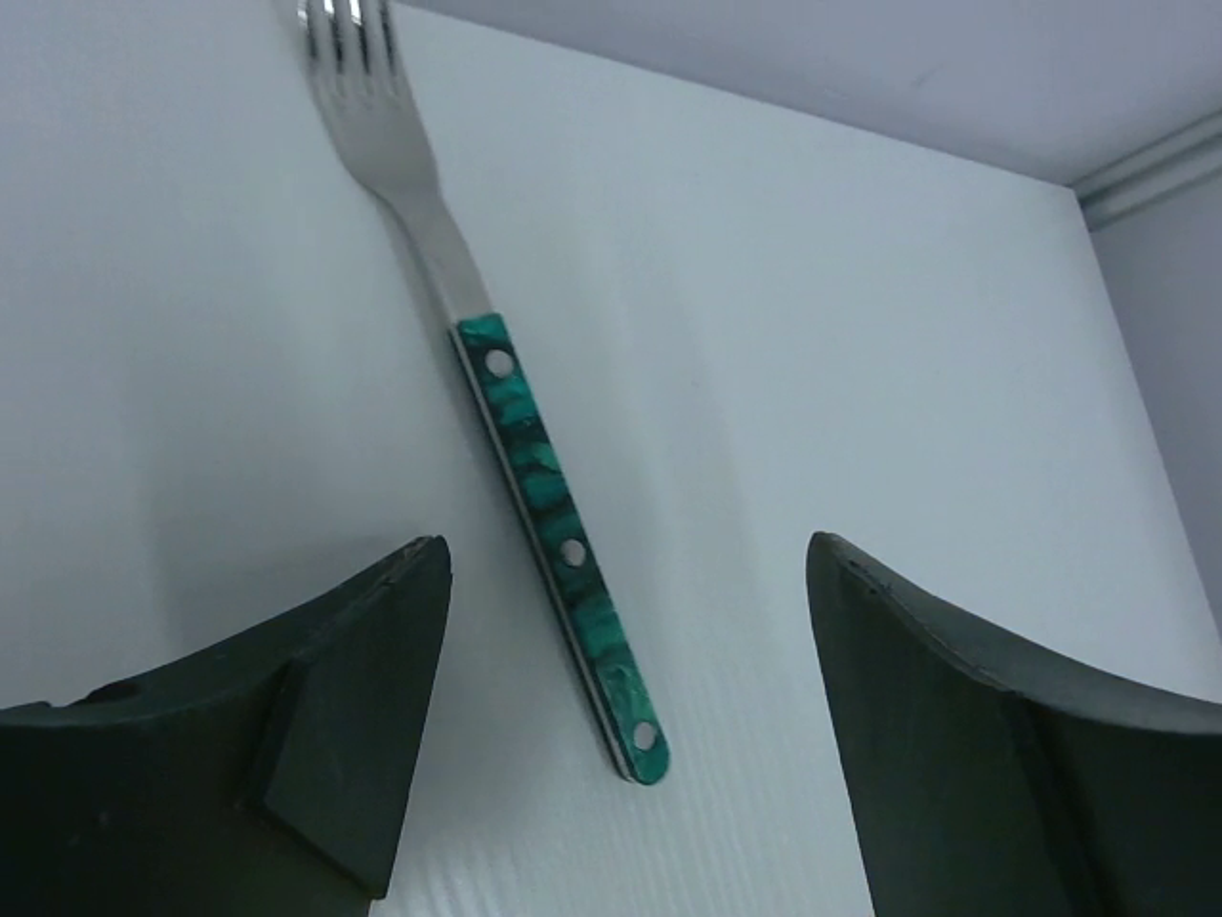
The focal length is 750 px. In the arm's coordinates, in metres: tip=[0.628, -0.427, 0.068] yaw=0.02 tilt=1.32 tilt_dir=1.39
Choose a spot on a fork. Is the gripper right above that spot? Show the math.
Fork: at (363, 94)
Spot straight below the gripper: (555, 579)
Gap right in the image ≈ -0.059 m
Gap up in the image ≈ 0.107 m
Image right, in the arm's axes = (cos(yaw), sin(yaw)) = (cos(0.02), sin(0.02)) = (1.000, 0.020)
Image up, in the arm's axes = (-sin(yaw), cos(yaw)) = (-0.020, 1.000)
Move = gap right * image right + gap up * image up = -0.059 * (1.000, 0.020) + 0.107 * (-0.020, 1.000) = (-0.061, 0.106) m
Goal = tip + move = (0.628, -0.427) + (-0.061, 0.106) = (0.567, -0.321) m
Length of the move = sqrt((-0.061)^2 + 0.106^2) = 0.122 m
Lined up (within 0.02 m)? 0.122 >= 0.02, so no
